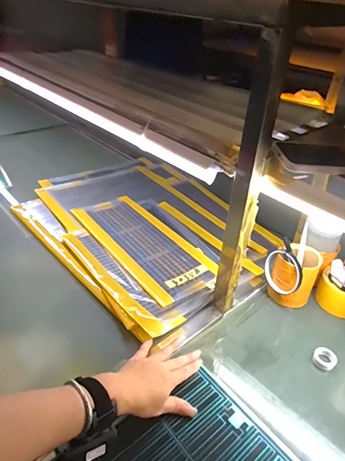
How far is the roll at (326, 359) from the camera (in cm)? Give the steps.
Edge pixels: (312, 359), (337, 359)
Real span ≈ 4.4 cm
Span in pixels = 337 - 312 = 25 px
Focal length ≈ 350 px
Distance from the camera = focal length * real span / span in pixels = 350 * 4.4 / 25 = 61.6 cm
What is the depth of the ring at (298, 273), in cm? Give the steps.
Edge pixels: (283, 249), (283, 295)
Real span ≈ 8.8 cm
Span in pixels = 295 - 249 = 46 px
Distance from the camera = focal length * real span / span in pixels = 350 * 8.8 / 46 = 67.0 cm
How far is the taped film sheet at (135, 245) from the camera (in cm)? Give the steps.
Edge pixels: (73, 209), (170, 305)
Real span ≈ 31.9 cm
Span in pixels = sqrt((170 - 73)^2 + (305 - 209)^2) = 136 px
Distance from the camera = focal length * real span / span in pixels = 350 * 31.9 / 136 = 82.1 cm
